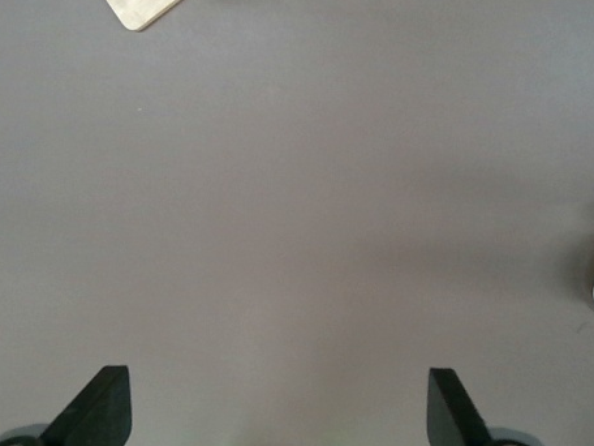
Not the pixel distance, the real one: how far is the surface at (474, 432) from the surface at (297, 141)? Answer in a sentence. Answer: Between the surface at (474, 432) and the surface at (297, 141), the distance is 52.2 centimetres.
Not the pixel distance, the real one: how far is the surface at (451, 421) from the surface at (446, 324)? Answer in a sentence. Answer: Between the surface at (451, 421) and the surface at (446, 324), the distance is 56.4 centimetres.
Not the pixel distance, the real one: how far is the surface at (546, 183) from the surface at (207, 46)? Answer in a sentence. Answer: Between the surface at (546, 183) and the surface at (207, 46), the distance is 44.1 centimetres.
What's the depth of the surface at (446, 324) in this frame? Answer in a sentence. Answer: The z-distance from the camera to the surface at (446, 324) is 65.8 centimetres.
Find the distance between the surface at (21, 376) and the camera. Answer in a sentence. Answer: The camera is separated from the surface at (21, 376) by 72.7 centimetres.
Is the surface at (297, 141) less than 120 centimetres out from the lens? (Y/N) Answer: Y.
